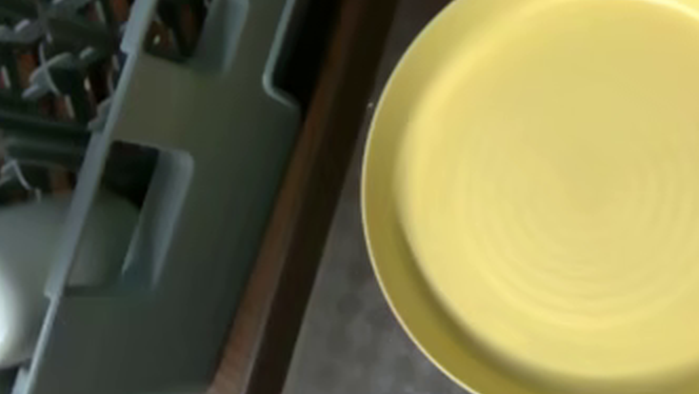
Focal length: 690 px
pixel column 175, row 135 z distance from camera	0.284 metres
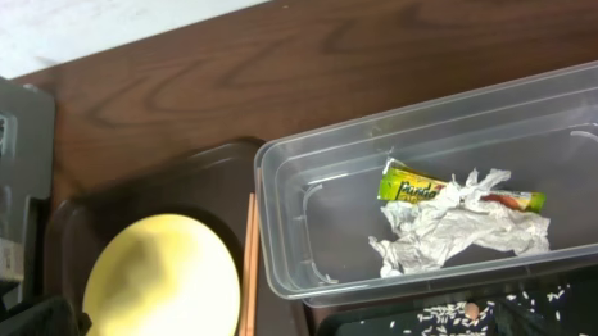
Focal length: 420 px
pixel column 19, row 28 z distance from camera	0.535 metres
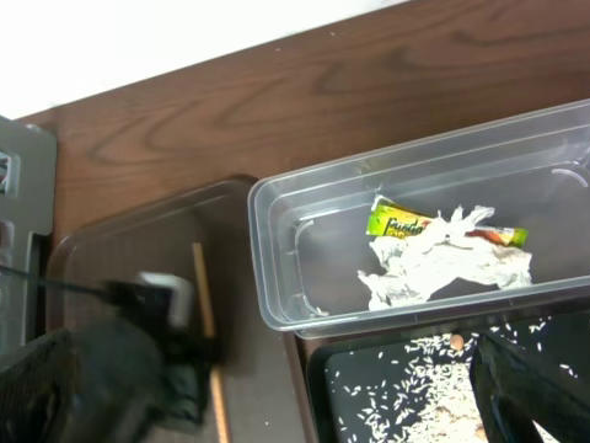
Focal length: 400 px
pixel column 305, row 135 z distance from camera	0.475 metres
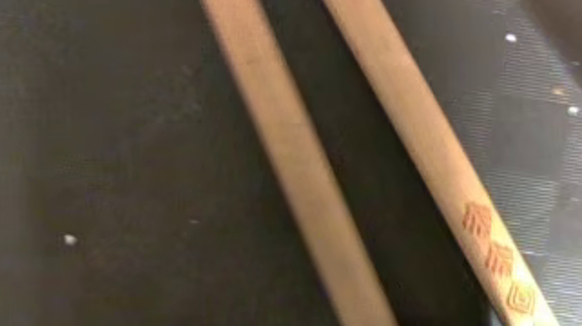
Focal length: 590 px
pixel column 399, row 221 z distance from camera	0.094 metres
